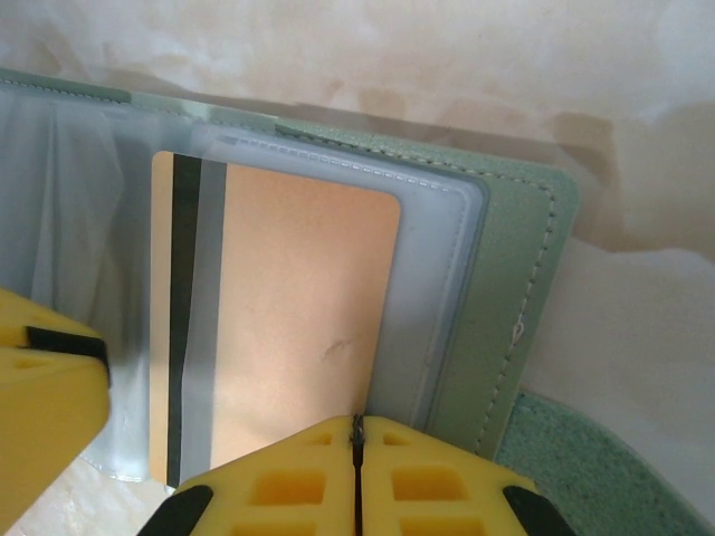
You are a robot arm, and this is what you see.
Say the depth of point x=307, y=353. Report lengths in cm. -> roughly 9.3 centimeters
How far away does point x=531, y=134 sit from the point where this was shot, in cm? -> roughly 7.6 centimeters
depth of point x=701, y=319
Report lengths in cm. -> roughly 7.2 centimeters
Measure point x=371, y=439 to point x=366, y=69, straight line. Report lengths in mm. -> roughly 69 millimeters
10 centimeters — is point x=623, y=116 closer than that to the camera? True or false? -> true
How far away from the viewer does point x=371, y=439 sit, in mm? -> roughly 78 millimeters
